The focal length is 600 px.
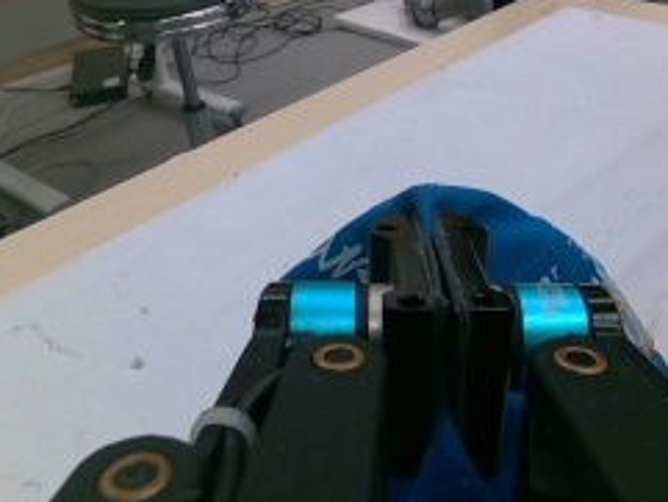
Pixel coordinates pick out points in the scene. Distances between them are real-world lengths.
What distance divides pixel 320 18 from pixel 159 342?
8.005ft

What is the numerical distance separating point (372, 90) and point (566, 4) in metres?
0.31

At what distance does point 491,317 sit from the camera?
80mm

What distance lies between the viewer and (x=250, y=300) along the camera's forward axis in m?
0.29

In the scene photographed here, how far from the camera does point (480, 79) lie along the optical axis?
454mm

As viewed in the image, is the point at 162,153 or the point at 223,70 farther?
the point at 223,70

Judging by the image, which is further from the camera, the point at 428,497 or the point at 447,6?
the point at 447,6

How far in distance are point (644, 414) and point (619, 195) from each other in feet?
0.97

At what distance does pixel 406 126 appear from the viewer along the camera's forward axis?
1.339 feet

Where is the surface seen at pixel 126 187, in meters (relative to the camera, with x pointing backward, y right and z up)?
(-0.397, -0.135, 0.042)

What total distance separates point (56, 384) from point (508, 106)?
0.33 meters

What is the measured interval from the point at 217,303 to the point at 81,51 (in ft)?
7.78

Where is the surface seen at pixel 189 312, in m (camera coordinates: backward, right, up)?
(-0.288, -0.067, -0.028)

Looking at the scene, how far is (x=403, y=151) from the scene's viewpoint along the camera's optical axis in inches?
15.05

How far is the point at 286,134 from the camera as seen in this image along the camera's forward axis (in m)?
0.43

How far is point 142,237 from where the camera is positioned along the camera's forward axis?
0.34 m

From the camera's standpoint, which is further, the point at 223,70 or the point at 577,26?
the point at 223,70

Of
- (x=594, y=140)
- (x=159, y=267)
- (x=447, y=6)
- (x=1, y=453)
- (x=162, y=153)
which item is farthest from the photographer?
(x=447, y=6)

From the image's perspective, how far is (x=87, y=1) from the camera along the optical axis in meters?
0.98

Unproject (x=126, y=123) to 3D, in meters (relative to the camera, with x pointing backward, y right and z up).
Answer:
(-1.898, -0.647, 0.399)

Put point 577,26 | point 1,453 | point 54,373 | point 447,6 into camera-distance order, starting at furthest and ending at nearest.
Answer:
point 447,6
point 577,26
point 54,373
point 1,453

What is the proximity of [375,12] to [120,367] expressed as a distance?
239.6cm

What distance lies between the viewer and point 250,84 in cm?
203.5
